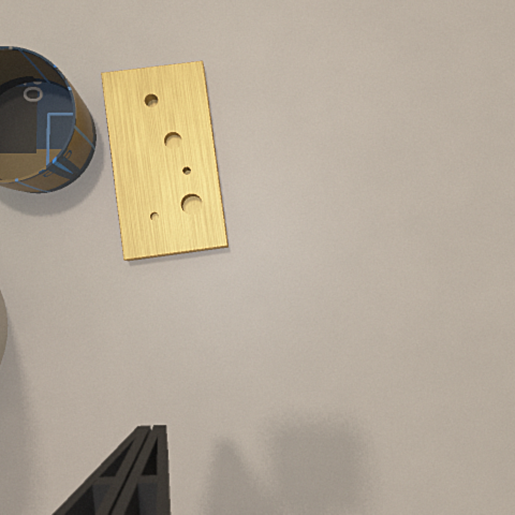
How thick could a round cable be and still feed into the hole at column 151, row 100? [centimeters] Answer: 0.7 cm
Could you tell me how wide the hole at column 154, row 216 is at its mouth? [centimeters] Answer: 0.5 cm
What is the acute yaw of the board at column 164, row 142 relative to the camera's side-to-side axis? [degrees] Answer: 82°
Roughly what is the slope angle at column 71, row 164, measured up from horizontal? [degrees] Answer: 87°
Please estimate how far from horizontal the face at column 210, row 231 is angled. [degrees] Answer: 0°
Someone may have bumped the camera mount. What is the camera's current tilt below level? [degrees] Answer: 86°
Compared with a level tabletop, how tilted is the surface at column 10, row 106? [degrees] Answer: 0°
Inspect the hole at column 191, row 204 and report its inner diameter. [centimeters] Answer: 1.1 cm
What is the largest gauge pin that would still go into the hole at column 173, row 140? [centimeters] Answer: 0.9 cm
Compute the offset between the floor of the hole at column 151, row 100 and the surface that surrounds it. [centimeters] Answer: 0.8 cm
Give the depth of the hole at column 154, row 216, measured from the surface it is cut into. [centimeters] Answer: 0.4 cm
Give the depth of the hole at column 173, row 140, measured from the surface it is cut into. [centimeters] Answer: 0.5 cm
